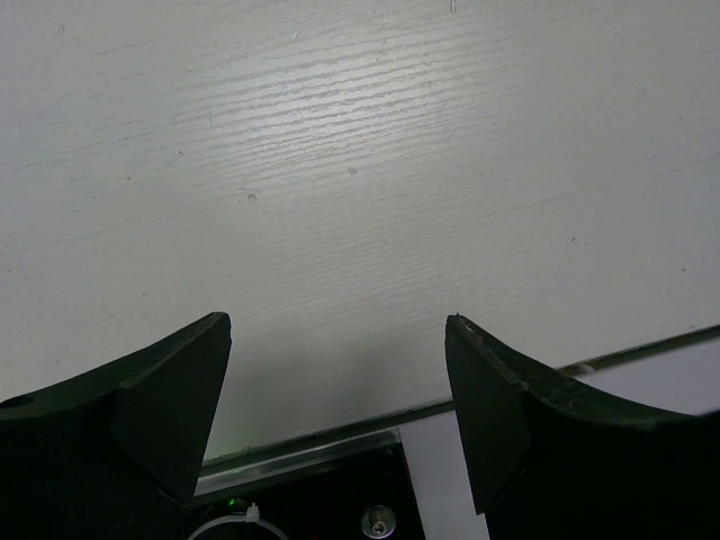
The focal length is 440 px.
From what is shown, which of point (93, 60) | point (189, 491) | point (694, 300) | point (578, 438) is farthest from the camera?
point (694, 300)

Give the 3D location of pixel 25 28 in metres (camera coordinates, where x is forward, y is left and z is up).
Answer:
(0.215, 0.160, 0.121)

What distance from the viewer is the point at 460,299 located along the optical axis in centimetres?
23.9

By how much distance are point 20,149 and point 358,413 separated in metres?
0.222

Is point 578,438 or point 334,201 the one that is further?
point 334,201

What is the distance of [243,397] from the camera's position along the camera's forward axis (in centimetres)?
23.9

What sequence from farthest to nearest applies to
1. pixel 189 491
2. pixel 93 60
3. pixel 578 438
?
pixel 93 60
pixel 189 491
pixel 578 438

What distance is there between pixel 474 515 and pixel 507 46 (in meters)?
0.256

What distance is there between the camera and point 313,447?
0.800 ft

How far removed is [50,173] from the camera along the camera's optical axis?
222 millimetres

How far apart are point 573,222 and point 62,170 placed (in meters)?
0.269

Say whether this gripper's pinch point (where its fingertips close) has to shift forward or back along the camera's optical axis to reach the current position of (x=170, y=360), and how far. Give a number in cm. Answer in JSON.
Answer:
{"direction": "back", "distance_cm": 4.7}

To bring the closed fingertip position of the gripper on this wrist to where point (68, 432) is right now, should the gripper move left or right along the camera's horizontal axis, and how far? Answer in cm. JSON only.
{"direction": "left", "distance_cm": 3.8}

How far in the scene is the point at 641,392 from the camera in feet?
0.811

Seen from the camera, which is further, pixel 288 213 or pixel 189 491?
pixel 288 213

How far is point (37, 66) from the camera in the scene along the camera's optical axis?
217 millimetres

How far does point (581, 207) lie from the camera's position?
9.33 inches

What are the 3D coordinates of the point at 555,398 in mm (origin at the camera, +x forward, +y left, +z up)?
(77, -36, -22)

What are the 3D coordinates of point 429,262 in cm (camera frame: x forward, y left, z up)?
(23.6, -4.1, 0.6)

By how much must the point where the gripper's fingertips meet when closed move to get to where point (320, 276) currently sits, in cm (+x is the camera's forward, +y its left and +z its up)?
(8.5, 1.1, 1.6)

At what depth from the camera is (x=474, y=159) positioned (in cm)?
23.2

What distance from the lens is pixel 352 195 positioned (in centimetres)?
23.0

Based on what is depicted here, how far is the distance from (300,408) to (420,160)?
0.484ft

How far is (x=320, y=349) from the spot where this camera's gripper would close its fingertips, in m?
0.092

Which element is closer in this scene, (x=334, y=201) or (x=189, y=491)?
(x=189, y=491)

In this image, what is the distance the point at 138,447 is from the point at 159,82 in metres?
0.194
